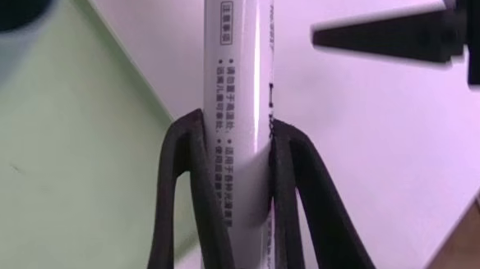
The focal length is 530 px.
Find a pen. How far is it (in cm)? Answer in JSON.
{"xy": [238, 32], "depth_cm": 11.0}
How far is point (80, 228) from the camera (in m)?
0.34
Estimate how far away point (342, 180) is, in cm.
46.4
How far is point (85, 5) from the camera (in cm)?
37.9
